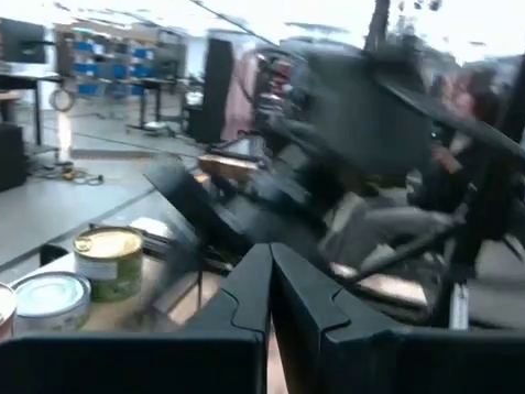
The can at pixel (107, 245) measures 7 cm across.
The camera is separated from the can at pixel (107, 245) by 44 cm.
